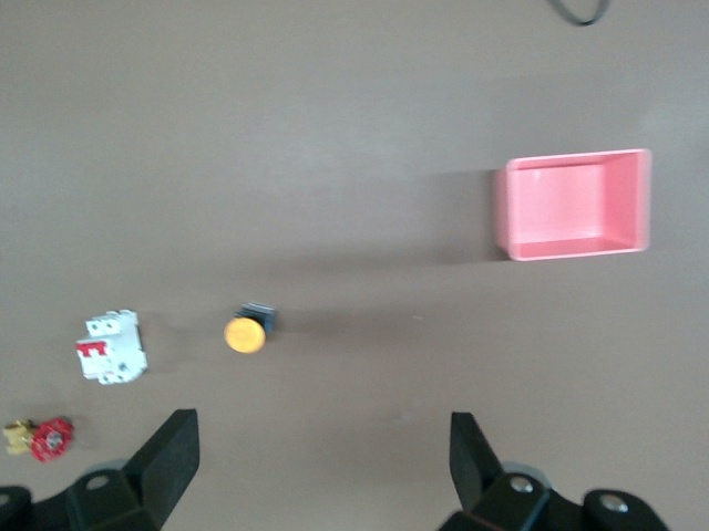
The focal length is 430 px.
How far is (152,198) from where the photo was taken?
0.513 m

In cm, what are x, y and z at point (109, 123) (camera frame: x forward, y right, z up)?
(49.8, -29.1, 16.9)

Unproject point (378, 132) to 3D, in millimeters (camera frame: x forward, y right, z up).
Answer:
(506, 25, 160)

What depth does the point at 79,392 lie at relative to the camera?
55.1 cm

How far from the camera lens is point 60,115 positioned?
49.6 cm

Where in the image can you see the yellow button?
(245, 333)

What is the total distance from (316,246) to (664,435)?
533mm

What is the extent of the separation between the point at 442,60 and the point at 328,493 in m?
0.573

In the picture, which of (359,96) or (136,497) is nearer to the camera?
(136,497)

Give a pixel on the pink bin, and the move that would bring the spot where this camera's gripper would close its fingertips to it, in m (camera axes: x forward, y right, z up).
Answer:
[575, 206], offset (0.360, 0.279, 0.135)

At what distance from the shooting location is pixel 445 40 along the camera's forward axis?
1.611 feet

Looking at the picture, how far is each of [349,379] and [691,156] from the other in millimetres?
505

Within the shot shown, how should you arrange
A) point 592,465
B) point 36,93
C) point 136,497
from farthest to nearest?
point 592,465 → point 36,93 → point 136,497

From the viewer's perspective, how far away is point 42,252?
52.1 cm

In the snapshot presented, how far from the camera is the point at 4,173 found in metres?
0.505

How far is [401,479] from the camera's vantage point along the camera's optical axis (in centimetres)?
57.9

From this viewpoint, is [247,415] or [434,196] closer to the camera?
[434,196]

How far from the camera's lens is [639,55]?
1.630 ft

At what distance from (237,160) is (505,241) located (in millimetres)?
337
